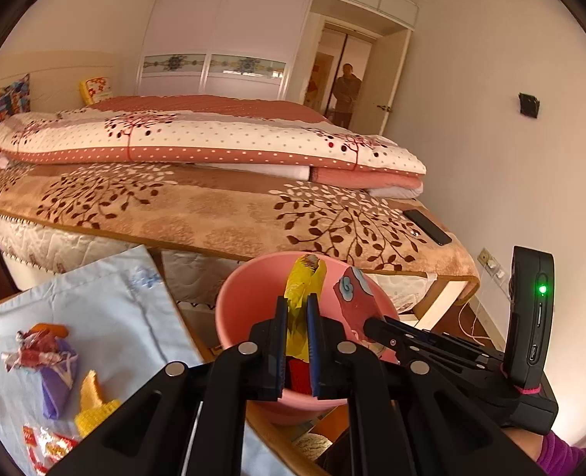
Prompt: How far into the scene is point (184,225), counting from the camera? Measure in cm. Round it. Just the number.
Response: 39

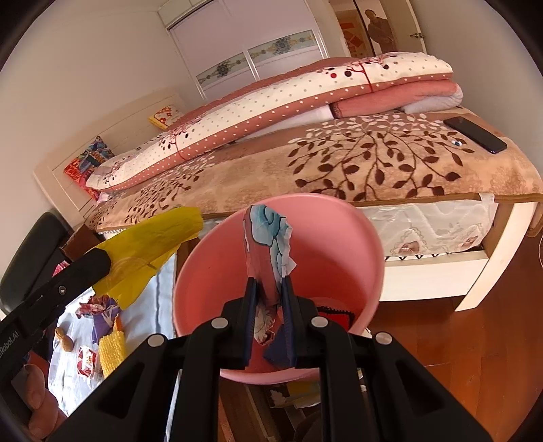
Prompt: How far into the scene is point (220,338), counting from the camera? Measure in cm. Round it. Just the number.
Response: 7

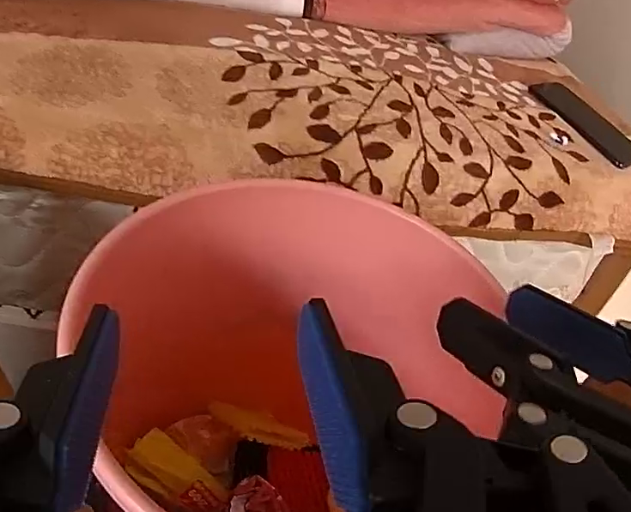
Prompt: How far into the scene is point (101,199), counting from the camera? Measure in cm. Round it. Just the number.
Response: 36

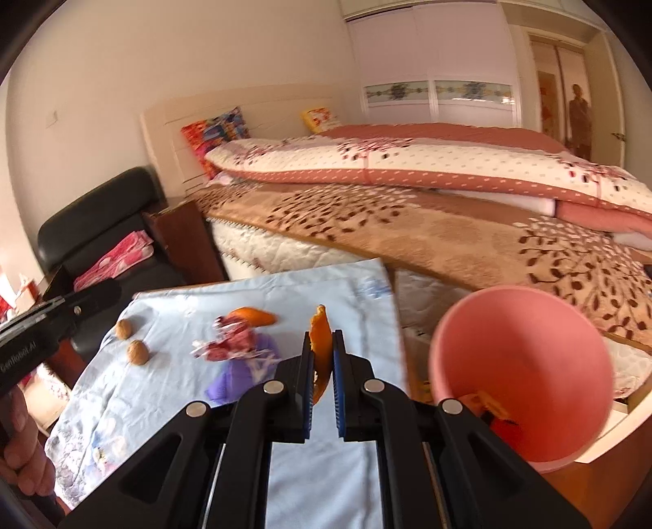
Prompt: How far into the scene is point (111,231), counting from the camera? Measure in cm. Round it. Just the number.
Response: 93

